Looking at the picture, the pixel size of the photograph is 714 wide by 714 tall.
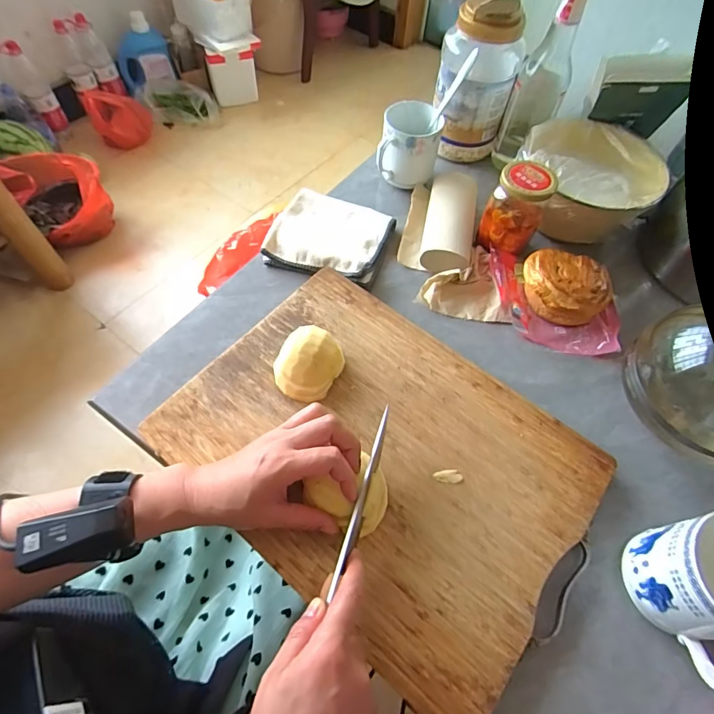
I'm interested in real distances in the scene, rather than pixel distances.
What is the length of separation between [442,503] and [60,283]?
1.259m

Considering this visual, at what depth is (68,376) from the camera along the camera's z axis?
112.4 cm

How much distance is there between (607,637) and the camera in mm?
363

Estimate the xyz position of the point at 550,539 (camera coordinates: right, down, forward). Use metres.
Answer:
(0.168, 0.158, 0.379)

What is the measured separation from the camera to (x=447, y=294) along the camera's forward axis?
1.748 feet

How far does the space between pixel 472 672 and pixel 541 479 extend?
6.63 inches

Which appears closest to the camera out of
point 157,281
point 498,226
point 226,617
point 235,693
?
point 235,693

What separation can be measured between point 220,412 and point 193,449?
1.66 inches

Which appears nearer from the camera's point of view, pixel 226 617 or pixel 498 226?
pixel 226 617

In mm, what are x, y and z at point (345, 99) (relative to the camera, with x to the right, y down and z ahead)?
(-49, -1050, 1775)

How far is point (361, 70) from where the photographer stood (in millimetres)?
1941

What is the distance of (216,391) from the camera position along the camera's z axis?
439 millimetres

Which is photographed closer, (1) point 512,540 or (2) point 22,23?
(1) point 512,540

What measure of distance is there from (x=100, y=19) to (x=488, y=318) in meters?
1.677

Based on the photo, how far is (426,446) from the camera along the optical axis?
0.420 m

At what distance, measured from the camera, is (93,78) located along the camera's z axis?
4.961 feet

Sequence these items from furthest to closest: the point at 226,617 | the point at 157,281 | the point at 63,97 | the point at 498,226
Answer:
the point at 63,97
the point at 157,281
the point at 498,226
the point at 226,617

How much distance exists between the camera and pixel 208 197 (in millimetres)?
1448

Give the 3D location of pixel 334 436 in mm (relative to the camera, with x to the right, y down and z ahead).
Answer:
(-18, 65, 356)

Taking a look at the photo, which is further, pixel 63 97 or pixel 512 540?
pixel 63 97

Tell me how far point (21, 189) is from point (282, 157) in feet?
2.636

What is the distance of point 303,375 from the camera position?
1.390 ft

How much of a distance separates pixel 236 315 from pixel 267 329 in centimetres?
5.5
